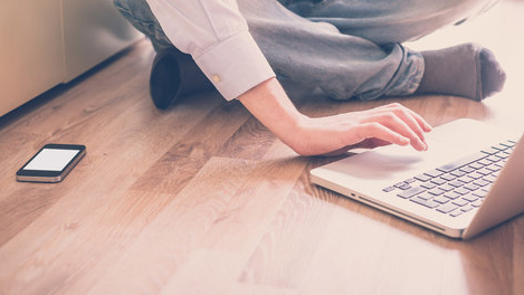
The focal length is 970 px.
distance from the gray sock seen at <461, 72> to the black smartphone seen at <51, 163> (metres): 0.73
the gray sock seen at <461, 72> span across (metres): 0.09
